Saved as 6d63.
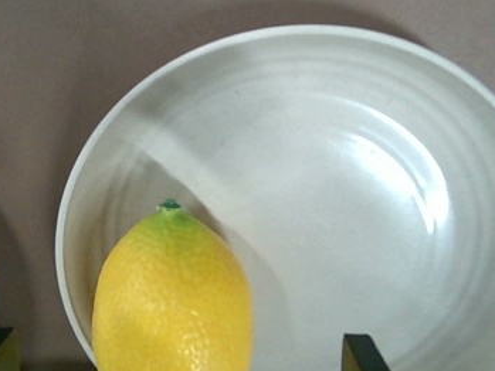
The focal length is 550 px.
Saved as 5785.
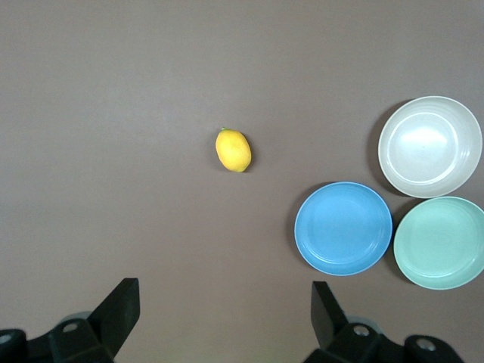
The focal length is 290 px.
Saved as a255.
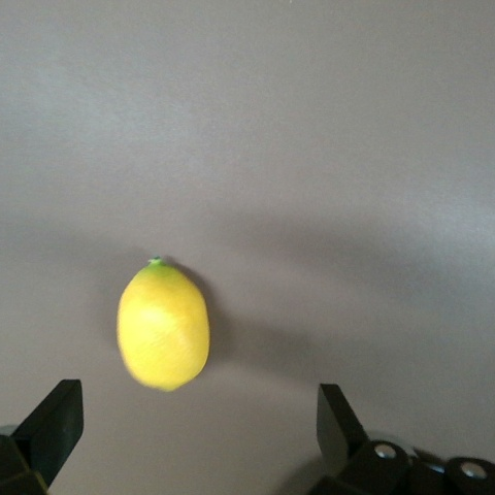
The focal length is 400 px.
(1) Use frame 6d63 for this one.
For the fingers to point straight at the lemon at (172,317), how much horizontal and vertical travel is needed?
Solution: left 5 mm and up 2 mm
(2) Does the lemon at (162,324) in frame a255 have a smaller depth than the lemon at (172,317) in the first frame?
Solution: nope
